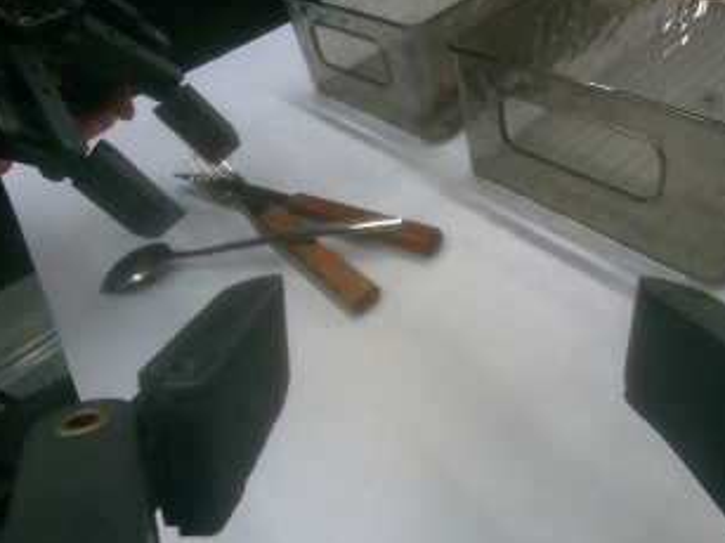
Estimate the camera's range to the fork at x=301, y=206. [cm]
About 30.0 centimetres

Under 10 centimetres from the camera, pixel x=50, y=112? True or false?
False

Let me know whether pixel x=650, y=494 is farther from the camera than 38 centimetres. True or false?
False

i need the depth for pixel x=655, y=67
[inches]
About 12.6 inches

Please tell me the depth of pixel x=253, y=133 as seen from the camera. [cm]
About 39.9 centimetres

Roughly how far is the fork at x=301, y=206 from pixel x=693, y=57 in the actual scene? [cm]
About 27.2 centimetres

